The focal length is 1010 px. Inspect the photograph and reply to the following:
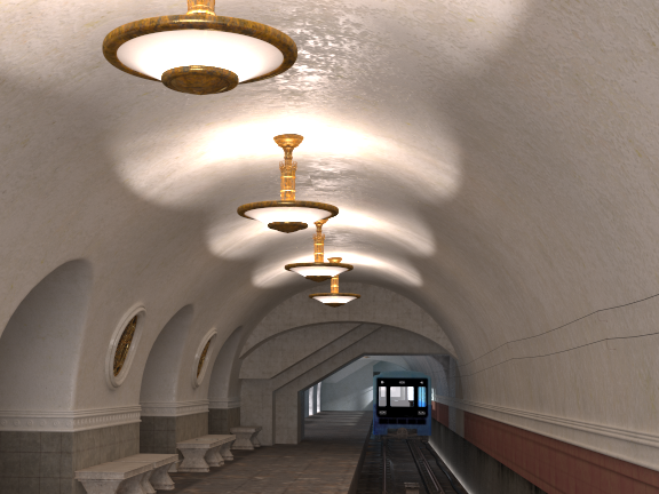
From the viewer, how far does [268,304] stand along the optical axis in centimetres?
2322

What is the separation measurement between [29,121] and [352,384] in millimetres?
55266

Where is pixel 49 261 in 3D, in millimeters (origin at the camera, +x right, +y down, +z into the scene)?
(-2708, 135, 9683)

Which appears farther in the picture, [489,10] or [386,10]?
[386,10]

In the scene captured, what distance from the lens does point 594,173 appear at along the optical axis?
21.9 feet

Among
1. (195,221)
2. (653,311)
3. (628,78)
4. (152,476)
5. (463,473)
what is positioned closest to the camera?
(628,78)

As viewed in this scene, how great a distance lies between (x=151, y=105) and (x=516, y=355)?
7.47m

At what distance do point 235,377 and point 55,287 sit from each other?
13.5m

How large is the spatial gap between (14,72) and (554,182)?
12.7ft

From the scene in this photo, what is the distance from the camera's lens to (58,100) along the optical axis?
7313 millimetres

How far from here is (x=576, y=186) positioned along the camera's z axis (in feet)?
23.6

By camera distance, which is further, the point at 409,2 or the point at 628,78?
the point at 409,2

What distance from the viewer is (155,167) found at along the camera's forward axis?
32.4 feet

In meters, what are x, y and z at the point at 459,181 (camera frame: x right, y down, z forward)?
(1.24, -0.62, 9.88)

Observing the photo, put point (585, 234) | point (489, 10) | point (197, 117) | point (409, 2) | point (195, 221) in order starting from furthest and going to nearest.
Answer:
point (195, 221), point (197, 117), point (585, 234), point (409, 2), point (489, 10)

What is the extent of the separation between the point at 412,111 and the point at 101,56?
8.72ft

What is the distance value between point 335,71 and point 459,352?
52.0ft

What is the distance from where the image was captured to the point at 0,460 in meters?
11.7

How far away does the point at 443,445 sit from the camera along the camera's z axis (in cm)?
3487

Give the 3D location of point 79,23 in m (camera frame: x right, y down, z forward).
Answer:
(-1.57, -1.41, 6.40)

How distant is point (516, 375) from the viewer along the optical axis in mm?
14492

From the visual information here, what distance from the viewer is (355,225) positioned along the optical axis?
15547 mm

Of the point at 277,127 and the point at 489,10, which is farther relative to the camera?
the point at 277,127
